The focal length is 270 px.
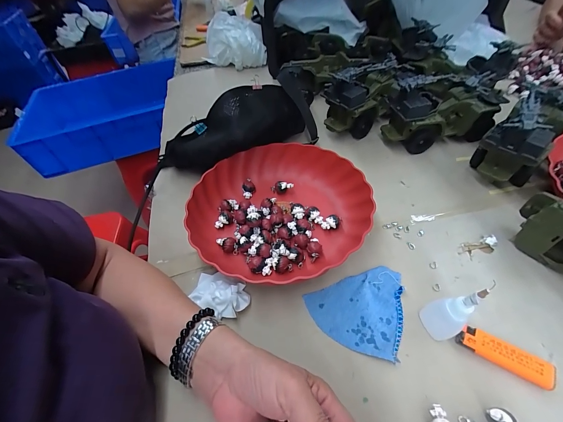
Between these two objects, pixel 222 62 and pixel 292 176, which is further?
pixel 222 62

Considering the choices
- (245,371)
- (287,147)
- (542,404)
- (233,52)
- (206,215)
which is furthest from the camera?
(233,52)

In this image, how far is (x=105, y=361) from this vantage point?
217mm

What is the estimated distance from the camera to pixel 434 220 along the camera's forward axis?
0.382m

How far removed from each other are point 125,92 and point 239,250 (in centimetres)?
112.3

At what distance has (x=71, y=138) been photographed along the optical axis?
82.7 centimetres

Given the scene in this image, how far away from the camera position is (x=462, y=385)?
0.262 metres

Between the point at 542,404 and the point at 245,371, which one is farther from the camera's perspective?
the point at 542,404

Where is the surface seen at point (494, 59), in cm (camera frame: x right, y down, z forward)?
(38.9, -27.7, 49.8)

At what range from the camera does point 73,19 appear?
144.3 centimetres

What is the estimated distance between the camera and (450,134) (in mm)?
480

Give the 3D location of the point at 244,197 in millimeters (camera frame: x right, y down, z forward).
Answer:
(-58, -22, 429)

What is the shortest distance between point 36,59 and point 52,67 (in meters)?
0.146

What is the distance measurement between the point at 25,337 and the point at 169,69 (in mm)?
1067

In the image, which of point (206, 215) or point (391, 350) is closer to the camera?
point (391, 350)

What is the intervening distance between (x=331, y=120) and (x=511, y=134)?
259mm

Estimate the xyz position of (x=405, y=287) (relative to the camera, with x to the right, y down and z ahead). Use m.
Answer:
(0.145, 0.090, 0.321)

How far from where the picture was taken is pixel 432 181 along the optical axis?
0.435 metres

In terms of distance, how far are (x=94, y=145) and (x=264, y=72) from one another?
59.6 centimetres

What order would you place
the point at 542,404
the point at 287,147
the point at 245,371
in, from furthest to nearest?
the point at 287,147
the point at 542,404
the point at 245,371

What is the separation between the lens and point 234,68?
2.354 ft

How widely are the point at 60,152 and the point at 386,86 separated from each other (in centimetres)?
92.8

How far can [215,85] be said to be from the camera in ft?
2.494
